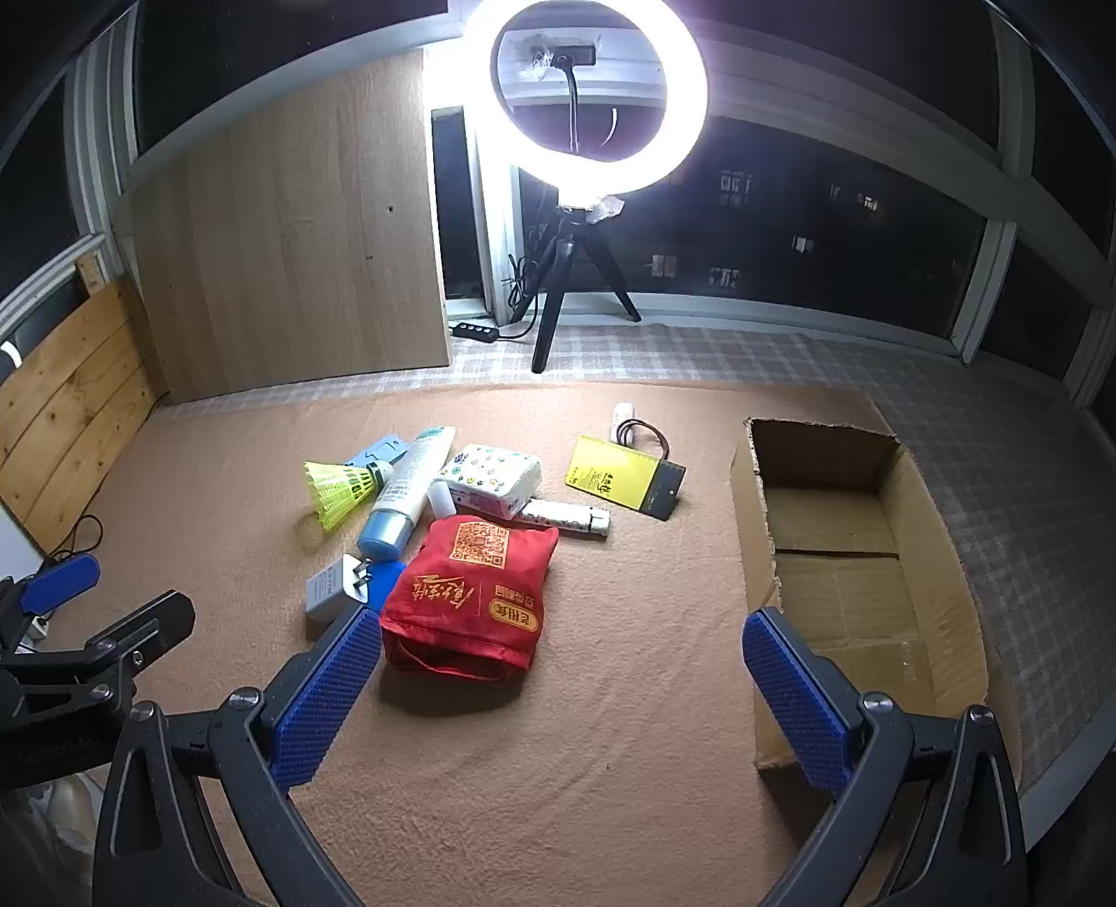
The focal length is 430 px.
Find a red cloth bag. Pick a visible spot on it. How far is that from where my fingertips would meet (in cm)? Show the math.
Where the fingertips would meet: pixel (563, 603), depth ≈ 12.9 cm
Red cloth bag: pixel (462, 612), depth ≈ 24.8 cm
Forward = object depth - fingertip depth = 24.8 - 12.9 = 11.9 cm
Right of the fingertips ≈ -6.0 cm
Down from the fingertips ≈ 4.1 cm
Straight-line distance = √(forward² + right² + down²) = √(11.9² + (-6.0)² + 4.1²) = 13.9 cm
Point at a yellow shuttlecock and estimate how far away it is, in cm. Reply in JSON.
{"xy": [339, 489], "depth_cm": 32.5}
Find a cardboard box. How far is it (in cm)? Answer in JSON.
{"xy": [846, 543], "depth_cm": 30.4}
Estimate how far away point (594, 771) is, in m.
0.214
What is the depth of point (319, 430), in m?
0.440
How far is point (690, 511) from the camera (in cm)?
34.4
